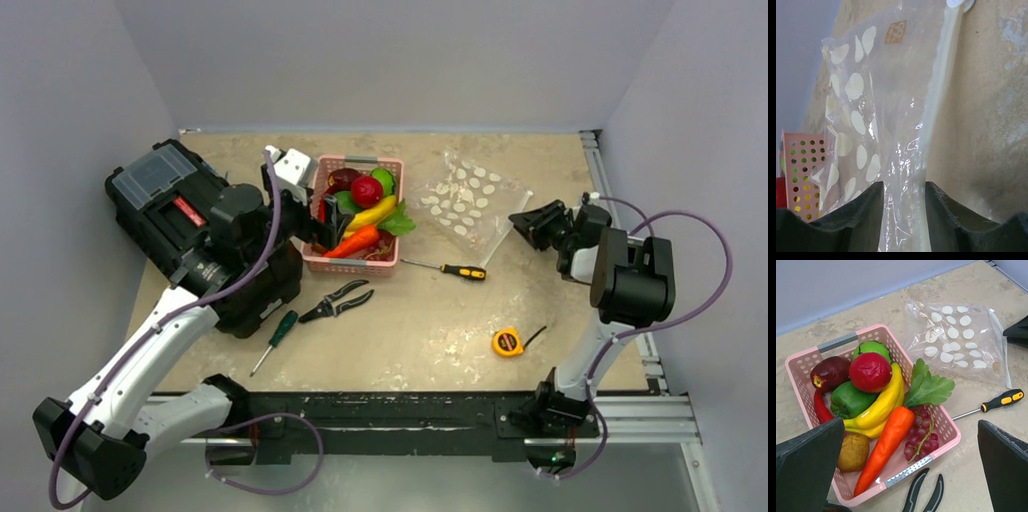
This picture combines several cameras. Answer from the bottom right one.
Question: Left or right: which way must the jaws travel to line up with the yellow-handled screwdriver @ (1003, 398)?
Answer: right

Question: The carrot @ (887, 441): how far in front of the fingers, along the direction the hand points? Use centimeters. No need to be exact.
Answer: 11 cm

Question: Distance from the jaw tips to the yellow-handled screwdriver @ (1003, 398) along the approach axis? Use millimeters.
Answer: 225 mm

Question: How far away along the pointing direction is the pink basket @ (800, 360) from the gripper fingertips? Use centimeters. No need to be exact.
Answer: 25 cm

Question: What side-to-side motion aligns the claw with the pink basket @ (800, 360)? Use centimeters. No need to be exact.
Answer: left 22 cm

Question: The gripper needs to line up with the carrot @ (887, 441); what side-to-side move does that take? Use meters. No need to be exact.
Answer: left 0.05 m

